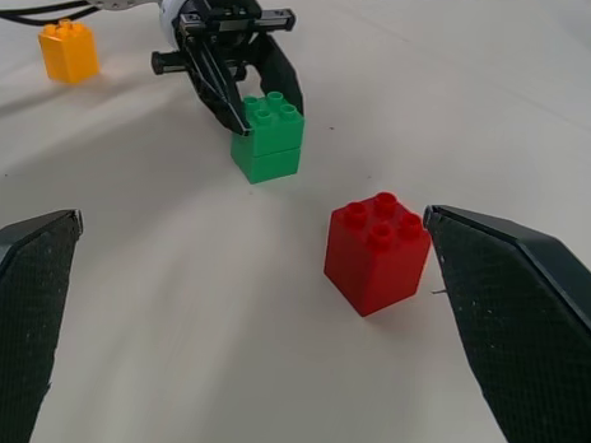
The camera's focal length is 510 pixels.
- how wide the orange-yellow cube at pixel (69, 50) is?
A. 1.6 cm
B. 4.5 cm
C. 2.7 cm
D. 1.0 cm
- B
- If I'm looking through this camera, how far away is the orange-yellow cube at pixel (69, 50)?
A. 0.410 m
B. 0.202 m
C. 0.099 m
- A
